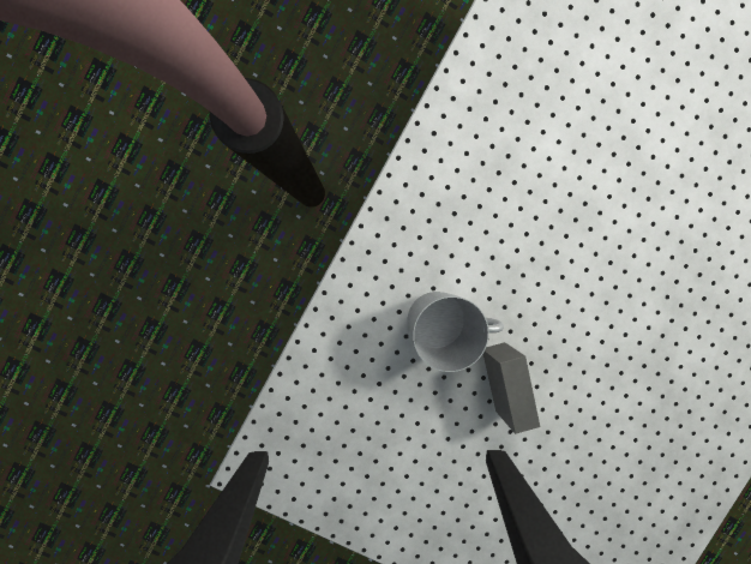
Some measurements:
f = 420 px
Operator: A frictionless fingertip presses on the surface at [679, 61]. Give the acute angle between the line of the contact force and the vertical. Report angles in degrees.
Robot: 0
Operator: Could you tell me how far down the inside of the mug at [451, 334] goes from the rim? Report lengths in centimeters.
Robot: 8.8
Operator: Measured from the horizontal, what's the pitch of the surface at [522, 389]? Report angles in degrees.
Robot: 0
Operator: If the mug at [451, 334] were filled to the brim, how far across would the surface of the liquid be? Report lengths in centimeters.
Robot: 8.9
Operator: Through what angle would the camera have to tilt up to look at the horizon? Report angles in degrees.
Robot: 83
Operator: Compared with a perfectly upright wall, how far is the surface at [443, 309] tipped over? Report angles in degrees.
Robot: 90
